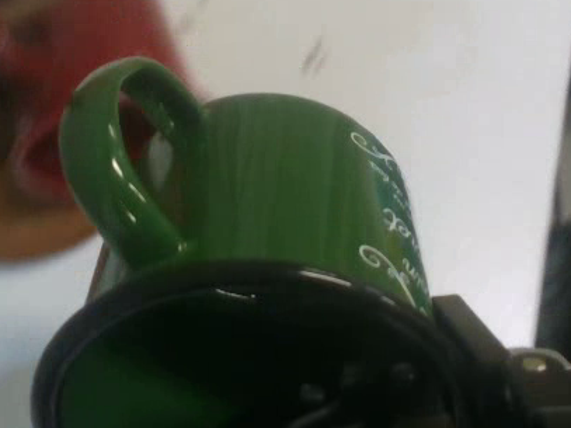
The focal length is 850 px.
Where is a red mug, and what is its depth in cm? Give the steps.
Location: (41, 55)
Edge pixels: (7, 93), (170, 38)
Size in the image = √((170 − 7)² + (93 − 38)²) = 172 px
True size ≈ 7.5 cm
Depth = focal length × true size ÷ size in the image = 850 × 7.5 ÷ 172 = 37.1 cm
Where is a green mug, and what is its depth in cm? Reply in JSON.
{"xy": [253, 176], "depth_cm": 16.4}
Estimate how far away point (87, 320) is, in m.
0.140
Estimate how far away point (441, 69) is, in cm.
51.8
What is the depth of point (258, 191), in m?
0.159
